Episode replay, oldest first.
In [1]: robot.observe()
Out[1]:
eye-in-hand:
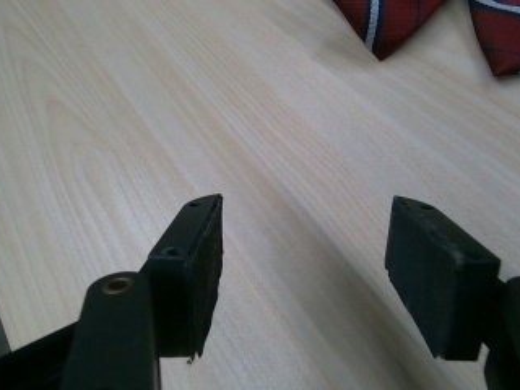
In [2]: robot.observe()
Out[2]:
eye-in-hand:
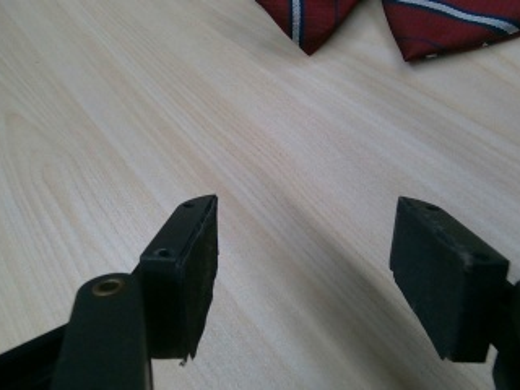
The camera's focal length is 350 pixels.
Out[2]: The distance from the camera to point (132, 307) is 6.0 cm.
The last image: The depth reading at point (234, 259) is 14.8 cm.
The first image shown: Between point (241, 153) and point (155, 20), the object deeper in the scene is point (155, 20).
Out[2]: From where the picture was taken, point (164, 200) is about 16.6 cm away.
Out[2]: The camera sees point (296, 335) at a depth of 13.1 cm.
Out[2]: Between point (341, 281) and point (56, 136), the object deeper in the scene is point (56, 136).
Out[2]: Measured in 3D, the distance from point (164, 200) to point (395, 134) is 10.7 cm.
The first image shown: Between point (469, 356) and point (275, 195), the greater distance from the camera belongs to point (275, 195).
